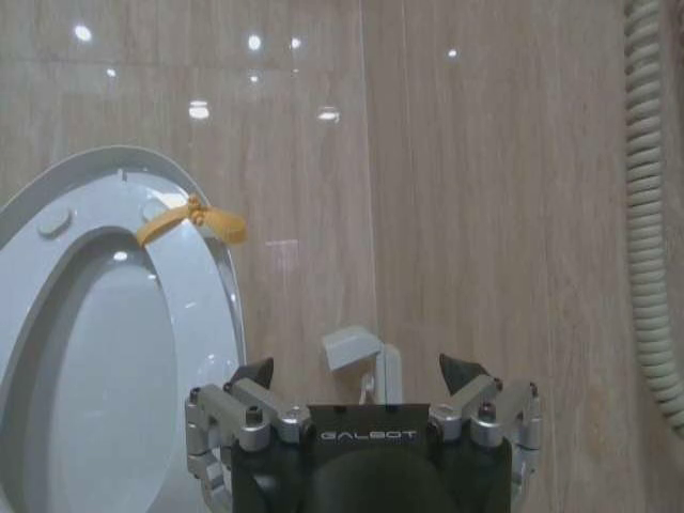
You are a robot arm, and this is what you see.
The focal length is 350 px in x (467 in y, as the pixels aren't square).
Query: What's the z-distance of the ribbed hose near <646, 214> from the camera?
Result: 26.9 centimetres
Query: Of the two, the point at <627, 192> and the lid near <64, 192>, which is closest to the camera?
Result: The point at <627, 192>
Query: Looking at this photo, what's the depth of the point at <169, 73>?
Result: 79.7 centimetres
